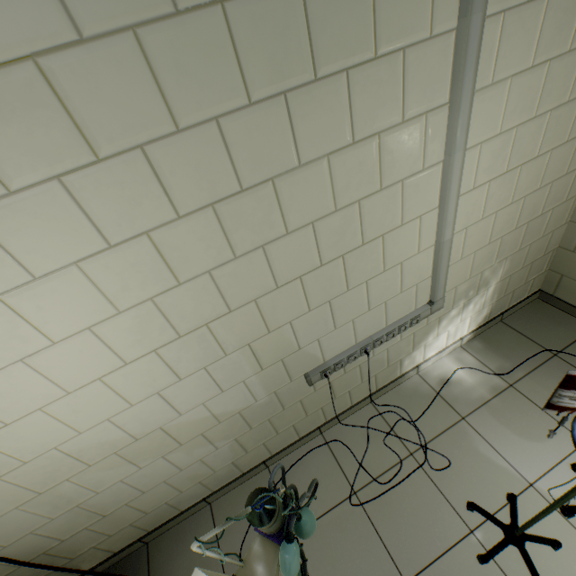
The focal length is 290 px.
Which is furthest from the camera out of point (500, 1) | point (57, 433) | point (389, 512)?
point (389, 512)

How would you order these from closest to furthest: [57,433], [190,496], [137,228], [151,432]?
[137,228] < [57,433] < [151,432] < [190,496]

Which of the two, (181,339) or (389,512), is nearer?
(181,339)

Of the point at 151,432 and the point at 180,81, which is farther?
the point at 151,432

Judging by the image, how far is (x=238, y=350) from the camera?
1518 mm

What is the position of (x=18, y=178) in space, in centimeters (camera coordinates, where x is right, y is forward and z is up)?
(-75, 80, 31)

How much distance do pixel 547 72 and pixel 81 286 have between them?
2.30 metres

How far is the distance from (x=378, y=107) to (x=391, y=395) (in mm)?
2193

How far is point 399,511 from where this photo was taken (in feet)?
6.28

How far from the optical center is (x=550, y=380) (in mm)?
2273

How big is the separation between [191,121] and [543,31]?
5.28 feet

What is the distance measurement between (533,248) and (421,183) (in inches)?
62.2

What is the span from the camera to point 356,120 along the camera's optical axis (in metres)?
1.13

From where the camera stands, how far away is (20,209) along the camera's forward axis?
0.84 metres

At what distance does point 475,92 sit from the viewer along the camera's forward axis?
130 centimetres

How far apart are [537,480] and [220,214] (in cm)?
253

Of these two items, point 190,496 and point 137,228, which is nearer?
point 137,228

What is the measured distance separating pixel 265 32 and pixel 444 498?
2639mm

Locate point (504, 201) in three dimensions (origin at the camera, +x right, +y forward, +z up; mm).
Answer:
(1365, 1816, 548)

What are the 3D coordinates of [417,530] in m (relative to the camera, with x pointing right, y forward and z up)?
(0.82, 1.83, -1.54)

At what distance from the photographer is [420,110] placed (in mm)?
1227

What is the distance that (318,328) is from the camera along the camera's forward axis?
1.70 meters

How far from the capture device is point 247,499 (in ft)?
3.98
